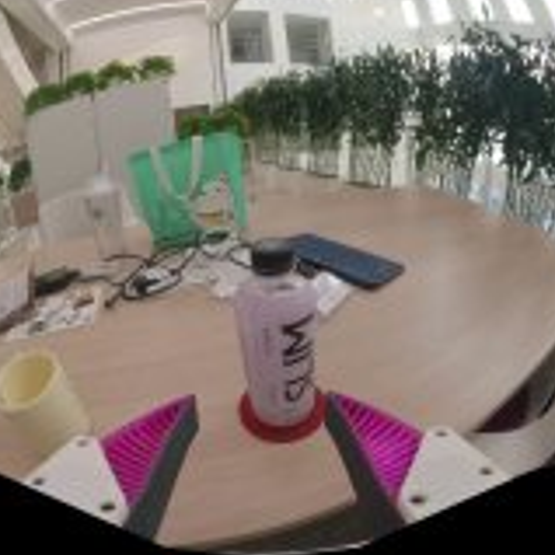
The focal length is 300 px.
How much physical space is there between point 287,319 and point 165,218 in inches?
22.95

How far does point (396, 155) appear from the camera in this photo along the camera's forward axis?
2.701 m

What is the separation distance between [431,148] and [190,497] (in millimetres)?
2814

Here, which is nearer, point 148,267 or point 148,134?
point 148,267

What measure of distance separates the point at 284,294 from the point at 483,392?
0.266m

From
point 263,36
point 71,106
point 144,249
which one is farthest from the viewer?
point 263,36

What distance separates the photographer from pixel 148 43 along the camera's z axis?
465.5 cm

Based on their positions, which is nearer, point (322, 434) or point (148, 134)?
point (322, 434)

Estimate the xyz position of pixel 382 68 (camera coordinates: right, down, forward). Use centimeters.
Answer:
(102.5, -199.6, 226.4)

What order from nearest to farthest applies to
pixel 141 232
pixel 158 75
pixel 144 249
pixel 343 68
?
pixel 144 249
pixel 141 232
pixel 158 75
pixel 343 68

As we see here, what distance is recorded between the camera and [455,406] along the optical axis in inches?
10.31

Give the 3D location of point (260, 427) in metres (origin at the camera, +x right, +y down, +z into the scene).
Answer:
(-0.016, 0.144, 0.268)

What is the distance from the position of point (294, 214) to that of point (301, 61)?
6149 millimetres

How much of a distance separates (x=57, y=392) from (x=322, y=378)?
0.278 metres

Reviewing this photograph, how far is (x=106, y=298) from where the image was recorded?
51.8cm

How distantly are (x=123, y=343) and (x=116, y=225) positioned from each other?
38.3 centimetres

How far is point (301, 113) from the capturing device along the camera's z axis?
3.506 m

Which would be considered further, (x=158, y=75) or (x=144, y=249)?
(x=158, y=75)

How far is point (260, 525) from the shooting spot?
0.175 metres

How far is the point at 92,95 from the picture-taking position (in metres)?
2.124

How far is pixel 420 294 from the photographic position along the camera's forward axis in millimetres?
473

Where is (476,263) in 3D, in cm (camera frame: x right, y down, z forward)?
(44.3, -3.2, 57.2)

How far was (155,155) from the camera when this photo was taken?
2.054ft
